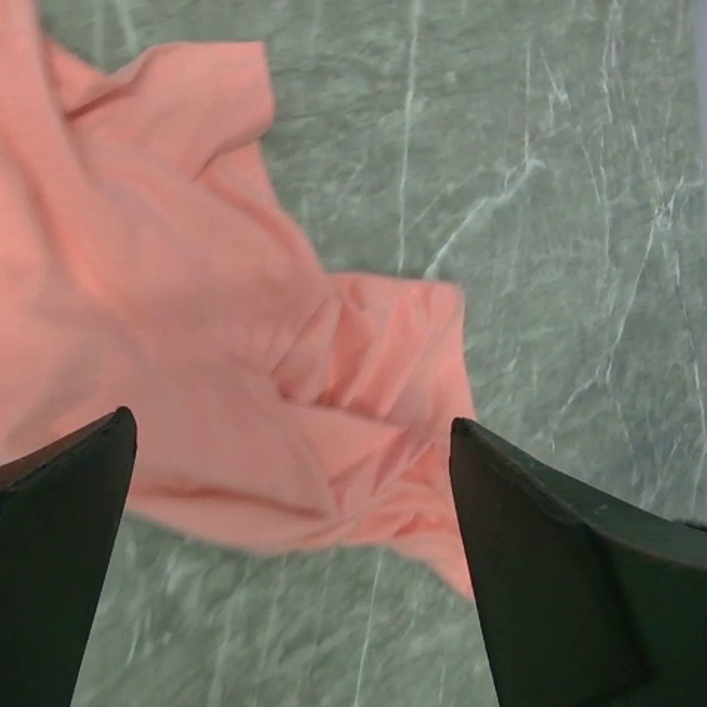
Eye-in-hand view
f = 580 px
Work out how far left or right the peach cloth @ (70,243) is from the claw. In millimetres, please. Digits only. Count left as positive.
118
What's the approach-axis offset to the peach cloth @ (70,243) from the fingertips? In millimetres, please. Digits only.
147
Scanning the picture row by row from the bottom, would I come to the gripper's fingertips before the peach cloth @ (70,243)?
yes
